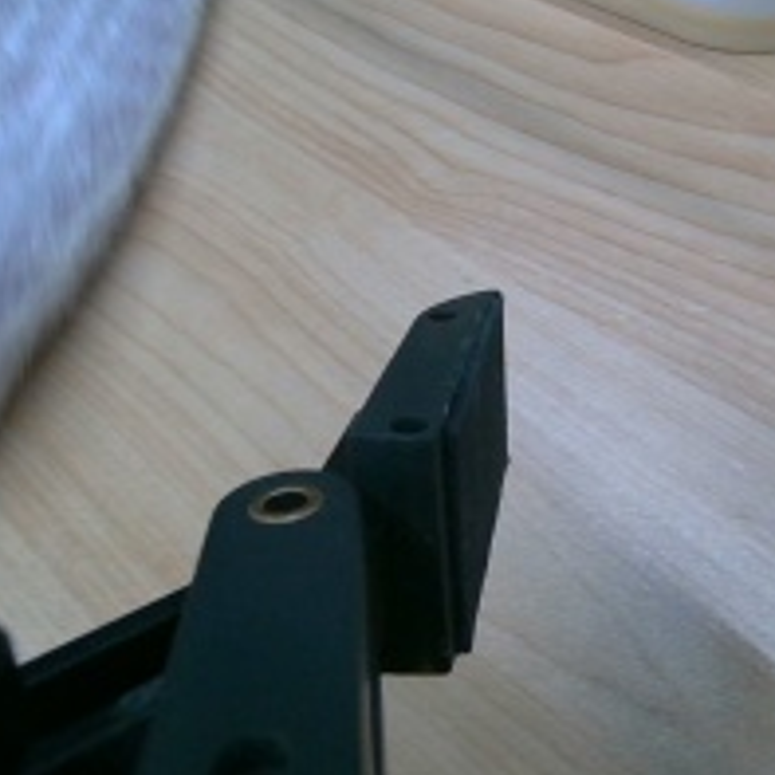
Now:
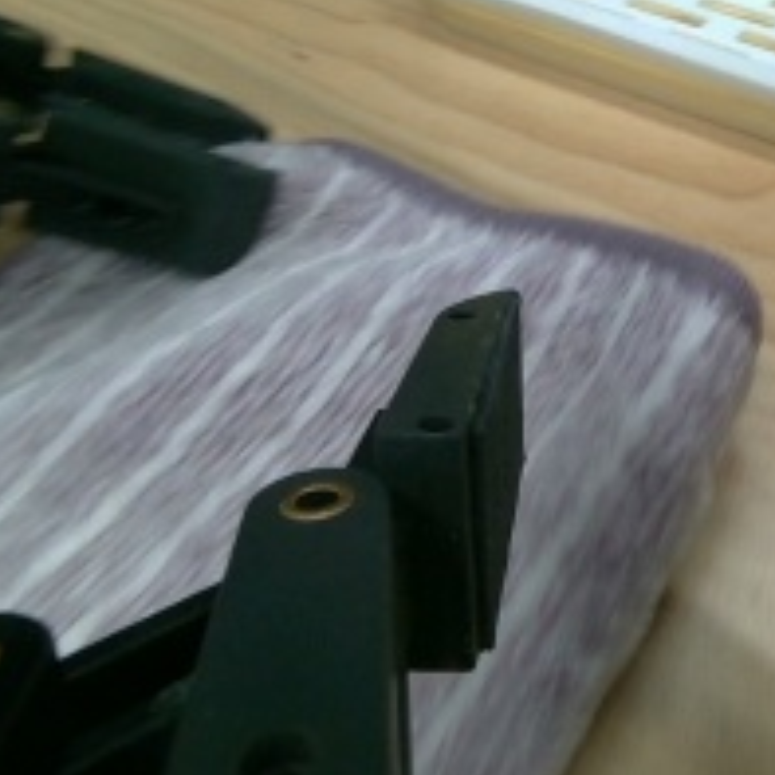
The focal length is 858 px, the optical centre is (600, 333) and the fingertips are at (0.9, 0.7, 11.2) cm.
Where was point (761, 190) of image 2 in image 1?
[623, 59]
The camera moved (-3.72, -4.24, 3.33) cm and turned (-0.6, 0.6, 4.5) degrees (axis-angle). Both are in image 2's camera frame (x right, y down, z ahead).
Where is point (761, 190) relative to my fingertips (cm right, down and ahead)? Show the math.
In image 1: (623, 59)
Lens distortion: small
Corrected for the turn = (623, 59) rotated by (0.6, -0.6, -4.5) degrees = (592, 48)
Parallax in x = 592 - 761 = -169 px
Pixels from centre = 592 - 600 = -8 px
Depth = (focal length · move right - pixels from centre · move ahead) / parallax = (858 · (-3.72) - (-8) · 3.33) / (-169) = (-3191.76 - (-26.64)) / (-169) = -3165.12 / (-169) = 18.7 cm
Right of the camera = (x - centre x) · depth / focal length = (761 - 600) · 18.7 / 858 = 3.5 cm
Down from the camera = (y - centre y) · depth / focal length = (190 - 333) · 18.7 / 858 = -3.1 cm
From the fingertips = (right, down, depth) - fingertips = (3.5, -3.1, 18.7) - (0.9, 0.7, 11.2) = (2.6, -3.8, 7.5) cm
Between the fingers? no
